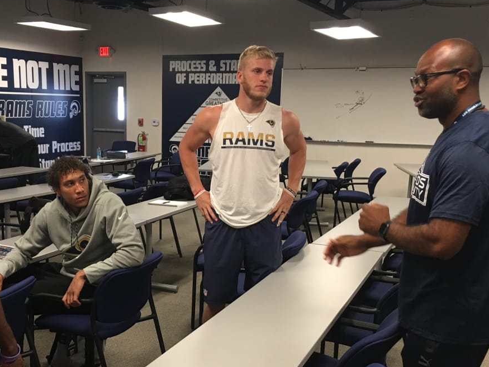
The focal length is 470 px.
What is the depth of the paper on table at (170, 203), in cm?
413.3
